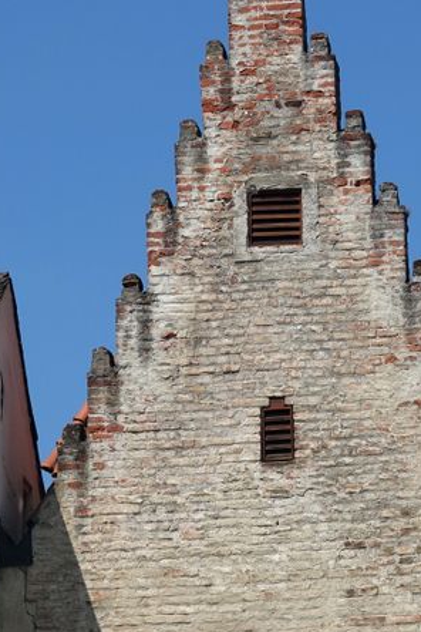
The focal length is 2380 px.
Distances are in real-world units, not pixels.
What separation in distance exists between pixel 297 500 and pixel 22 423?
437 cm

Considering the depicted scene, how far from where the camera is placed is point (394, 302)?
25.3 meters

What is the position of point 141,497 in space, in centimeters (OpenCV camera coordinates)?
(-73, 190, 2497)

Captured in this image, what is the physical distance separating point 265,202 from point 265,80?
1.41 m

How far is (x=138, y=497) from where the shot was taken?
2497 centimetres

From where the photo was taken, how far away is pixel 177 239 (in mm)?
25873

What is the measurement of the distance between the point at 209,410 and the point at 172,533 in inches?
54.2

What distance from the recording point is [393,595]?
24266mm

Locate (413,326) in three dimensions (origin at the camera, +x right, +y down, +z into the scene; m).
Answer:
(2.15, 0.11, 25.20)

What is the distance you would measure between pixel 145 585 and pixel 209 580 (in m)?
0.67

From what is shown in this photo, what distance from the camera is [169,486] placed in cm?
2497

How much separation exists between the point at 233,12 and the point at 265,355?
401 cm

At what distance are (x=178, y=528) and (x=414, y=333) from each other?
3.24m

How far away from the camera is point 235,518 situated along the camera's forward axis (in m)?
24.8

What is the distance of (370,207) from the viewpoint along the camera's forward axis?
84.2 feet

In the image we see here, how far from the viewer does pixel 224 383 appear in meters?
25.3

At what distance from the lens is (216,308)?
25.6 meters

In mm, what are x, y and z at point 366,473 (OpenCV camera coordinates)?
(1619, 1634, 24684)
